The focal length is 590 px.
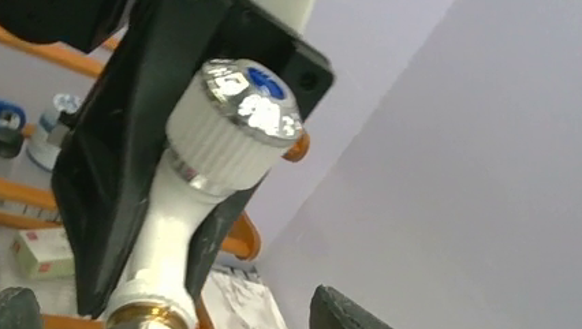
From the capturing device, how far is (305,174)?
3.303ft

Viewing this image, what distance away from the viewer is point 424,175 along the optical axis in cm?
87.5

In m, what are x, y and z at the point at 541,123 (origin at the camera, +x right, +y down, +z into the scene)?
(0.294, -0.046, 0.771)

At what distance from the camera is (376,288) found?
869mm

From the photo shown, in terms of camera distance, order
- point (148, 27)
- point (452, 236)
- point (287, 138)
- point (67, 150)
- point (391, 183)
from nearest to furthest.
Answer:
point (287, 138), point (148, 27), point (67, 150), point (452, 236), point (391, 183)

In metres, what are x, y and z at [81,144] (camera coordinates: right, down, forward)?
(-0.083, -0.008, 0.227)

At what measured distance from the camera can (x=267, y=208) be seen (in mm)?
1018

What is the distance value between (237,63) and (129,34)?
54mm

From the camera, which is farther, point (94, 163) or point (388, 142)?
point (388, 142)

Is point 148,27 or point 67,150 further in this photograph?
point 67,150

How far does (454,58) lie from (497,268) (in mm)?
314

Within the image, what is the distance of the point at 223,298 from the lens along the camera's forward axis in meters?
0.917

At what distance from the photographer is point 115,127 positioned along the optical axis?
221 mm

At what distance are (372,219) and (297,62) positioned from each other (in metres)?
0.708

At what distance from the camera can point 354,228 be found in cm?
93.9

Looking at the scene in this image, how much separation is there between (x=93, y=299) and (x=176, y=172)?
5.0 cm

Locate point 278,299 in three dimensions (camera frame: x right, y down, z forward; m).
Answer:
(-0.023, 0.232, 1.010)

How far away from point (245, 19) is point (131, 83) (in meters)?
0.048

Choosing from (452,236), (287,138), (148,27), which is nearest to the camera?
(287,138)

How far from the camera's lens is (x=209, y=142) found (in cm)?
18.0

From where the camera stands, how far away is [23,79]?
0.711 metres

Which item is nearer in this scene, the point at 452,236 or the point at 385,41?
the point at 452,236

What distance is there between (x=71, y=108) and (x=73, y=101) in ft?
0.050
